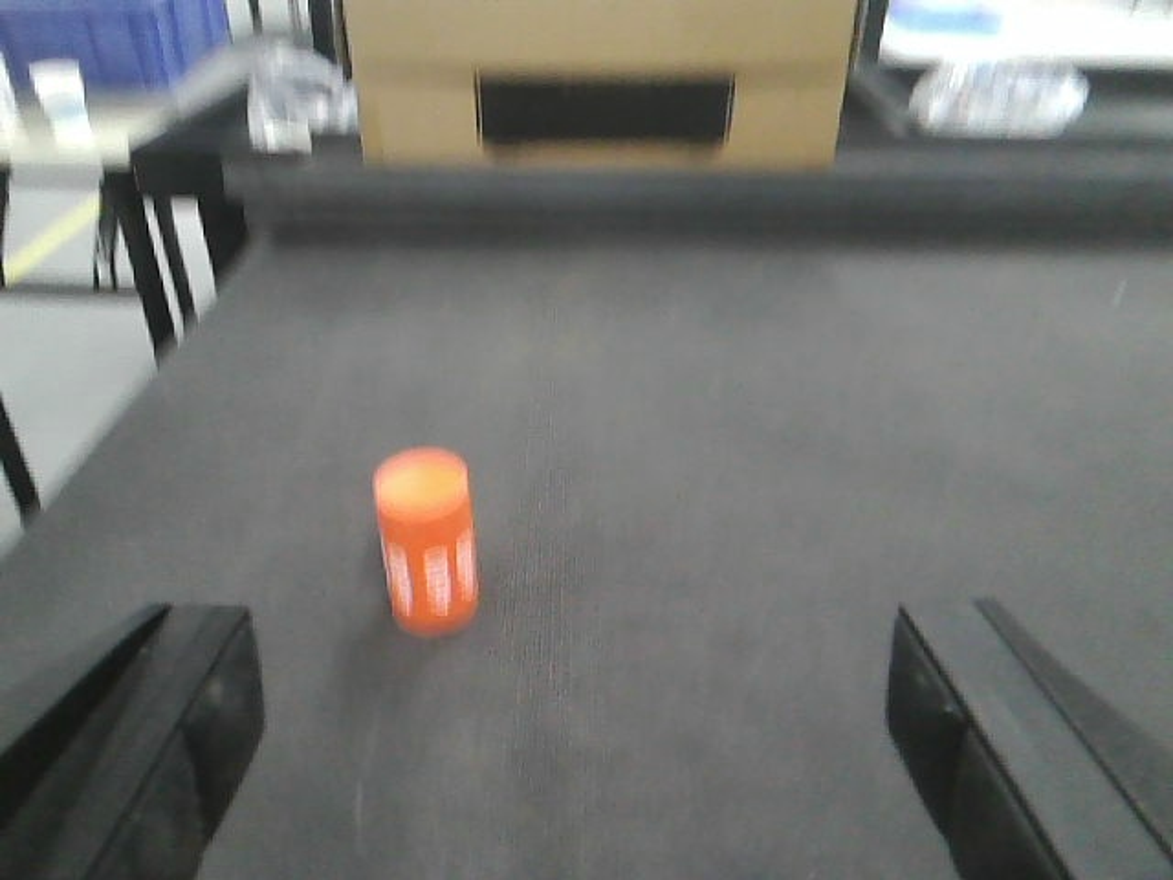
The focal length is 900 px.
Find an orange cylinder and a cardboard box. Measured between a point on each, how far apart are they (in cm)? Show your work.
Orange cylinder: at (422, 484), depth ≈ 44.0 cm
Cardboard box: at (710, 83), depth ≈ 86.4 cm
Gap across the image ≈ 40.2 cm
Depth gap = 86.4 − 44.0 = 42.4 cm
Straight-line distance = √(gap across the image² + depth gap²) = √(40.2² + 42.4²) = 58.4 cm
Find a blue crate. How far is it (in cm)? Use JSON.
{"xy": [129, 44], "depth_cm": 141.3}
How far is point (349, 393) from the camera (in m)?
0.665
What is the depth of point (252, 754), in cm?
11.3
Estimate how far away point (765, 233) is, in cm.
91.4
